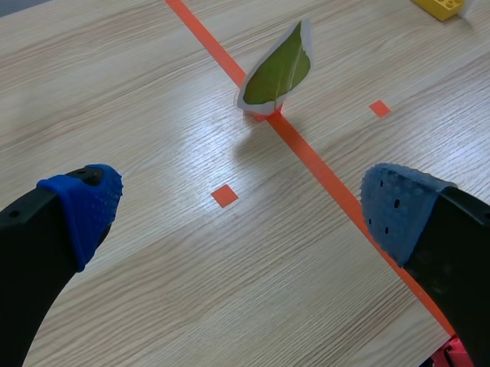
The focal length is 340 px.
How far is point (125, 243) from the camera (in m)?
0.318
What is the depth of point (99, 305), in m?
0.292
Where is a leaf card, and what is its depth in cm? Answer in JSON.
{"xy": [287, 62], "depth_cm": 32.1}
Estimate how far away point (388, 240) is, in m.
0.098
